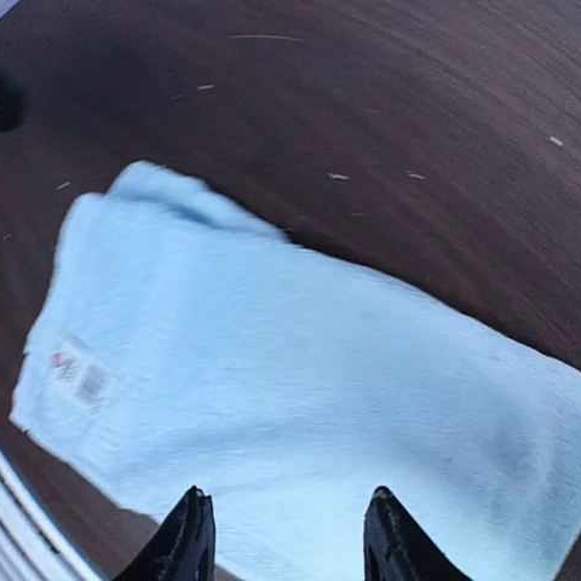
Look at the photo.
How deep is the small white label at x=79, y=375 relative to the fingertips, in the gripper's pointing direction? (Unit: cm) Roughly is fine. 13
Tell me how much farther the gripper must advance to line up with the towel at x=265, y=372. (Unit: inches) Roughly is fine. 4
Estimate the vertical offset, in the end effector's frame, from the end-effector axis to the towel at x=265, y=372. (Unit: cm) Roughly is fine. down 4
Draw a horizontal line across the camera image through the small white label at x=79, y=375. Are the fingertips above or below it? below
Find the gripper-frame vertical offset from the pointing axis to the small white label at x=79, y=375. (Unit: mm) down 55
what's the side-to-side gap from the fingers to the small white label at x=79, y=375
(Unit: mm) left 127
